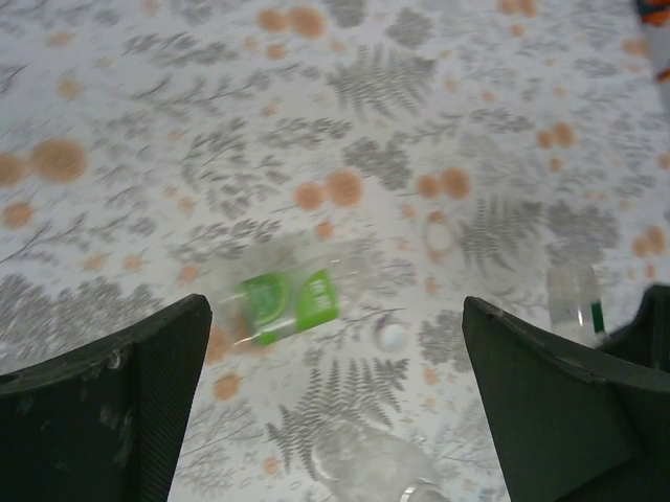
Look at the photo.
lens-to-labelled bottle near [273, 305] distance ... 33.2 centimetres
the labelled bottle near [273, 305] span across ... 5.4 centimetres
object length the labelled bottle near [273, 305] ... 15.4 centimetres
